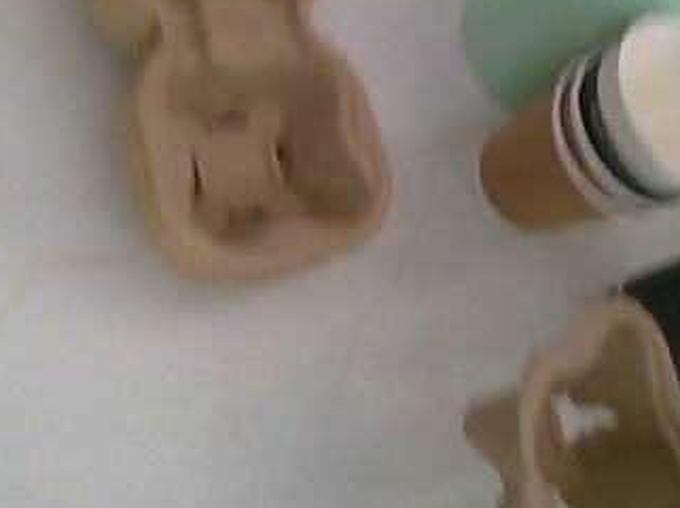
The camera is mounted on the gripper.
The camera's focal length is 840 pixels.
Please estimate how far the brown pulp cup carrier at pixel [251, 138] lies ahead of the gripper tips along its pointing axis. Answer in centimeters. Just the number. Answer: 28.2
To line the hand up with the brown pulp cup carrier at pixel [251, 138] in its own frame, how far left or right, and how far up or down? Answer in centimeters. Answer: 4.9 left, 9.5 down
